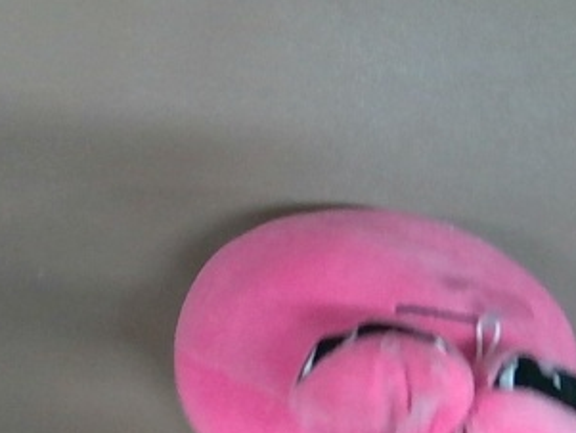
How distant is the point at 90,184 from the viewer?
0.39 meters

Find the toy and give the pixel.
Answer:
[391,387]

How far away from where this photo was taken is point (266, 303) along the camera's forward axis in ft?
0.92

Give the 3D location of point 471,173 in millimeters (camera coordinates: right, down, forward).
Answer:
(94, -21, 386)

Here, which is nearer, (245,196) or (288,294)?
(288,294)

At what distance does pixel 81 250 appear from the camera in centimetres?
39.3

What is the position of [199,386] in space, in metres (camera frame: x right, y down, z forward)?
(-0.036, 0.070, 0.299)

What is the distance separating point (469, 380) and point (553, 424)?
2.8 cm

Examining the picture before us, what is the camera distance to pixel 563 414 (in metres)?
0.23

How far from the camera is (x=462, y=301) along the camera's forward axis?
10.38 inches

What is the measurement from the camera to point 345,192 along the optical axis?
1.273 feet

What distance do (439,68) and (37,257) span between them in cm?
23.0

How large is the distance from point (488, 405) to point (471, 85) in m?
0.20

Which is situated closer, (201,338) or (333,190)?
(201,338)

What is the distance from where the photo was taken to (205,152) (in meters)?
0.39

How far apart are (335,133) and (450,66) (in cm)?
6.5

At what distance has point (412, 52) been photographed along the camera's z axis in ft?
1.24

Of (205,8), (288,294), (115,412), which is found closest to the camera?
(288,294)
